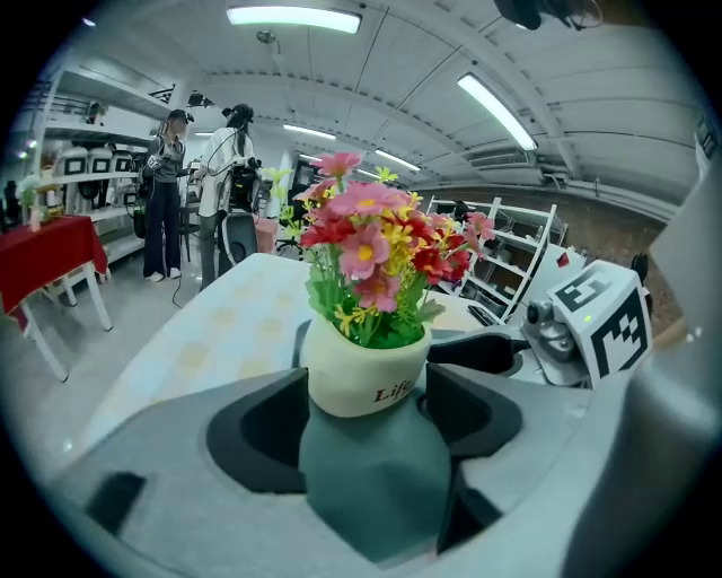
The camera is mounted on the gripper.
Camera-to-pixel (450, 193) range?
About 13.7 ft.
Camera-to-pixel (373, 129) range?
About 9.8 ft.
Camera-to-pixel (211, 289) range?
About 0.7 ft.
